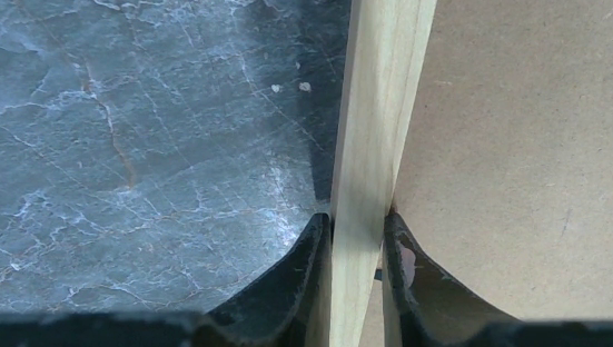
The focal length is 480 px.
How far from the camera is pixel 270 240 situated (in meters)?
0.166

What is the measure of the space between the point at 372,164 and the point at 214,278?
81 mm

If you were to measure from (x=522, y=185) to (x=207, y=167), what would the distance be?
3.69 inches

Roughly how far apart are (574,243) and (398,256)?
0.304 feet

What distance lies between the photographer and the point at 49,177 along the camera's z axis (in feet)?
0.476

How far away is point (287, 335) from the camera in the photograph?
60 millimetres

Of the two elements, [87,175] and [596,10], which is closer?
[596,10]

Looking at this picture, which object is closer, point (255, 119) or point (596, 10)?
point (596, 10)

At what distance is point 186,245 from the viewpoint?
0.167 m

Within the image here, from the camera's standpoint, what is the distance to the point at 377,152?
0.130m

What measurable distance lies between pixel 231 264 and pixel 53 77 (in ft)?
0.274

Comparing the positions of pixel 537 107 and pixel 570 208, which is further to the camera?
pixel 570 208

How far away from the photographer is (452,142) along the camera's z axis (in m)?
0.129

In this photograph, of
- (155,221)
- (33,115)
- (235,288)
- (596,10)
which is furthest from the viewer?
(235,288)

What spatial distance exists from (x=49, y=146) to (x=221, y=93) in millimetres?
50

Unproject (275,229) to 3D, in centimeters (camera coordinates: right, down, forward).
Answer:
(-1.0, 1.9, 16.2)

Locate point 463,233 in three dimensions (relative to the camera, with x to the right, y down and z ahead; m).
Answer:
(0.052, 0.020, 0.154)

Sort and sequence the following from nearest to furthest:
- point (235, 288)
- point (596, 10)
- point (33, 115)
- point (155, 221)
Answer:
1. point (596, 10)
2. point (33, 115)
3. point (155, 221)
4. point (235, 288)

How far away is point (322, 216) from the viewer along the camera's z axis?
0.455 feet

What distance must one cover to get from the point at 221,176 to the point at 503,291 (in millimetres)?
115

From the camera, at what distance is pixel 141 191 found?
0.150 m

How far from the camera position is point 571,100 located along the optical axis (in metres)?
0.119

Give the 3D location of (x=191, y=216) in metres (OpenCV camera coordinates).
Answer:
(-0.036, 0.013, 0.157)
